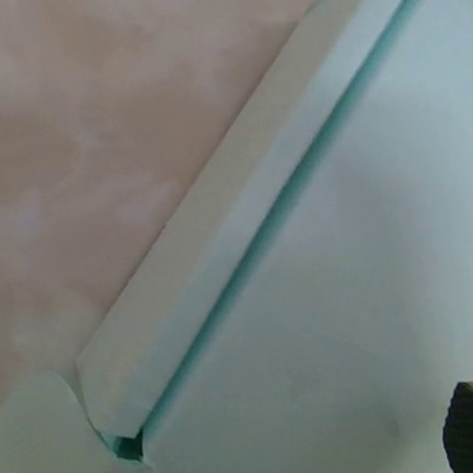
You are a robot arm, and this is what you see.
the box at pixel 406,224 left/right of gripper	right
the box at pixel 406,224 vertical offset from gripper line, end-effector frame (inches)	up 1
the box at pixel 406,224 depth from viewpoint (inches)	4
